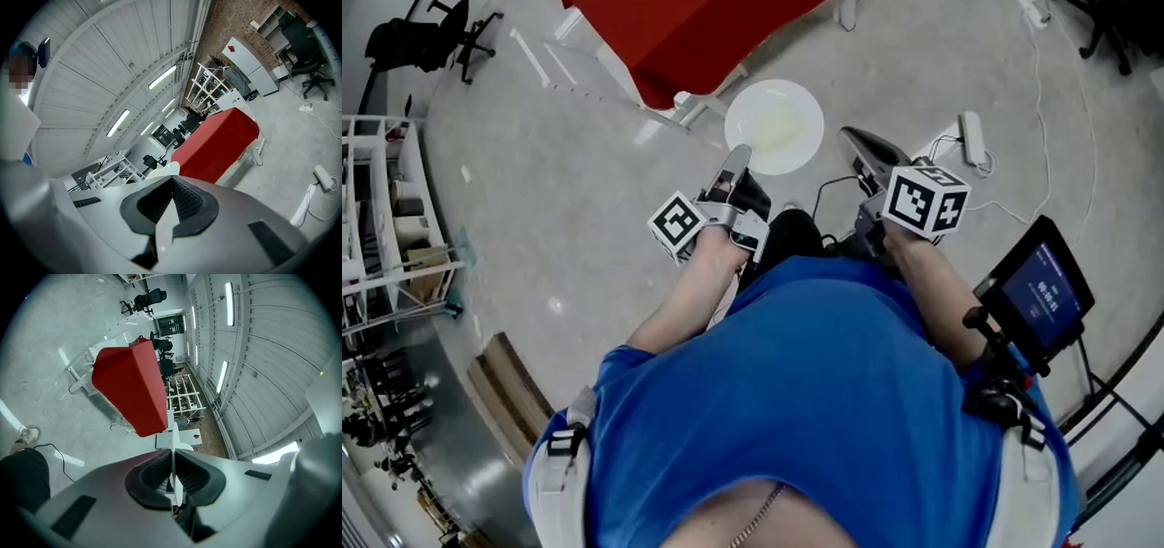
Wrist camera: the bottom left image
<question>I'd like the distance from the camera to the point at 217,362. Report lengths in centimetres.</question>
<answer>258.6 cm.</answer>
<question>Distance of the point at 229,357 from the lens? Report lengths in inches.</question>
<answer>75.1 in.</answer>
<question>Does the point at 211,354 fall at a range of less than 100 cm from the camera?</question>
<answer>No.</answer>
